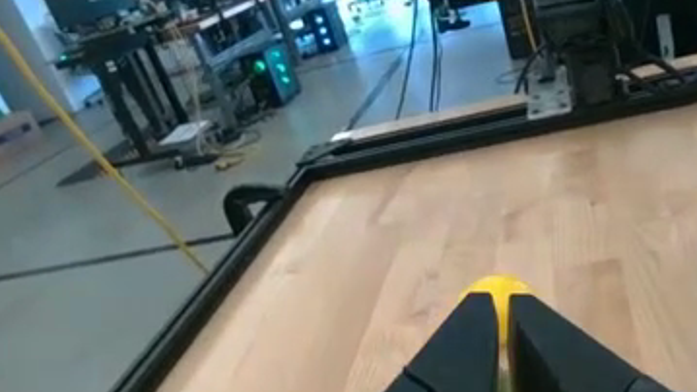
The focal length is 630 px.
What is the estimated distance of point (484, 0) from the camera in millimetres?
1144

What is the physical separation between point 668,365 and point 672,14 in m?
0.827

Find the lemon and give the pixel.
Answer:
[497,290]

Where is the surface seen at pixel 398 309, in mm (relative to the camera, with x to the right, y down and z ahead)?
(39, 87, 477)

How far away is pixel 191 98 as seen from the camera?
4903 mm

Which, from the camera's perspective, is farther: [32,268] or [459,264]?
[32,268]

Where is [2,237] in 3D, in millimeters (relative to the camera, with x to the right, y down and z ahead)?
(-2170, 272, 4363)

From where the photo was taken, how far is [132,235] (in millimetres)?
3591

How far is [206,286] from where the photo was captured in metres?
0.597

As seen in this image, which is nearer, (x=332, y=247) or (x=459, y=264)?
(x=459, y=264)

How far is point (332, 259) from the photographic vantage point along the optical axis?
0.591m

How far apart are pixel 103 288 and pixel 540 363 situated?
3.227 metres

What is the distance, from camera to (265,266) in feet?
2.064

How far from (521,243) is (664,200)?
122mm

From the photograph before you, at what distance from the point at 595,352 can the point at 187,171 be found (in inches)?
175.95

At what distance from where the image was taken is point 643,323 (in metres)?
0.362

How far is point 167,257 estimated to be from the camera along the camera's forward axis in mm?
3163

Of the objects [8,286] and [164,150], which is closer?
[8,286]
